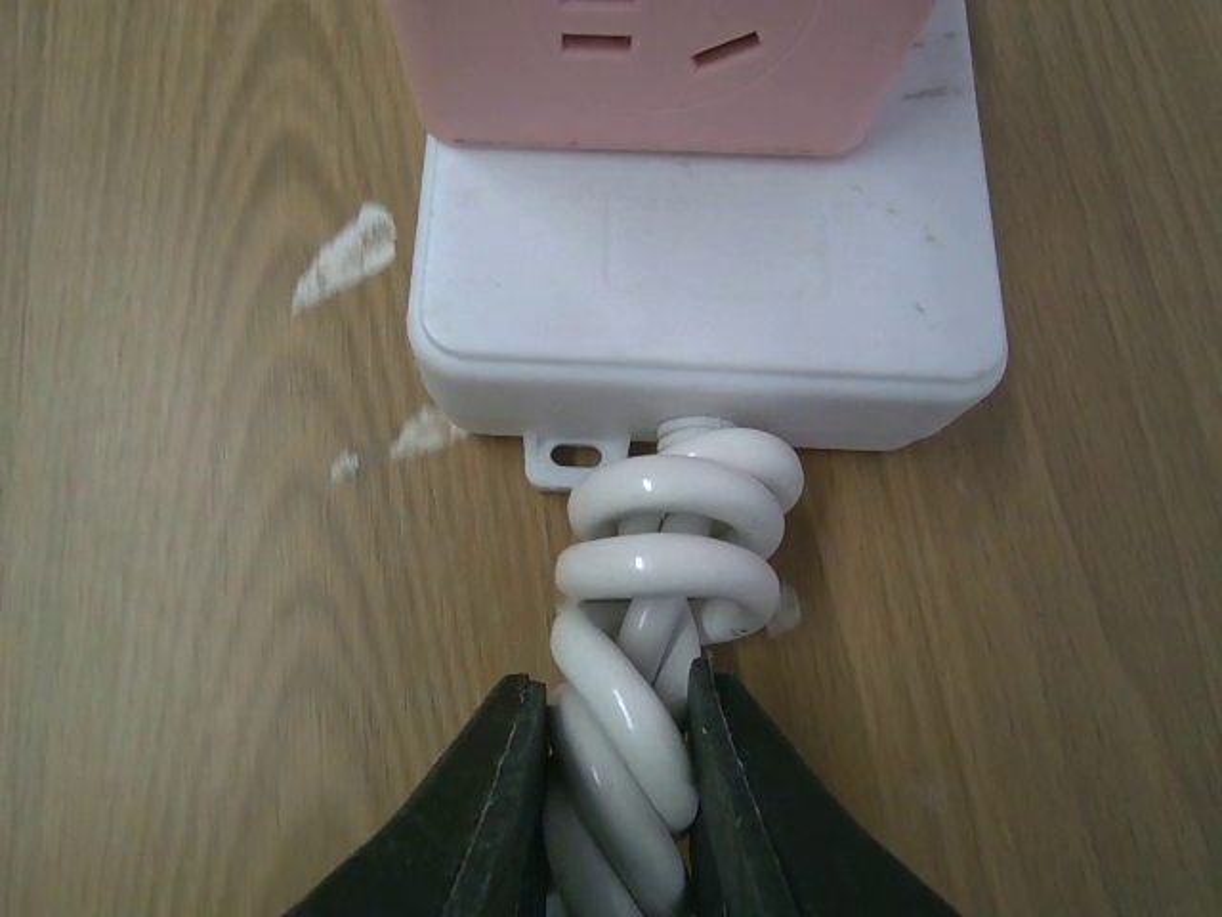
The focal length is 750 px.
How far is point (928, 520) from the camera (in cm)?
11.9
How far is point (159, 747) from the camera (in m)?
0.103
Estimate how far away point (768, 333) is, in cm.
9.3
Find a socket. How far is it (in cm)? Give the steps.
Position in the image: (757, 77)
Edge pixels: (409, 78), (894, 78)
Size in pixels = 894 − 409 = 485 px
Real size ≈ 5.5 cm
Distance = focal length × real size ÷ size in pixels = 750 × 5.5 ÷ 485 = 8.5 cm
